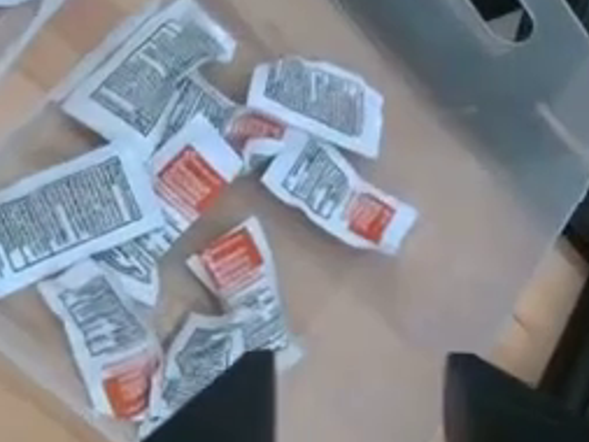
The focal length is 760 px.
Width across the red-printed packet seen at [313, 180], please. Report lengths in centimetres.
2.5 centimetres
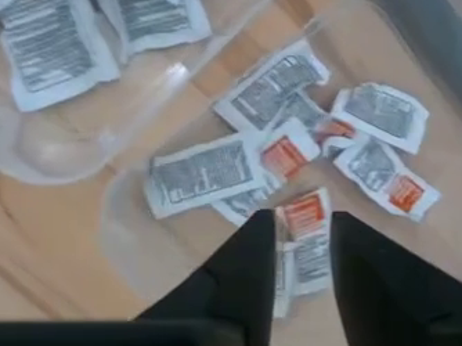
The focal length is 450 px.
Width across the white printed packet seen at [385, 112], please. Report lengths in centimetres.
3.0 centimetres
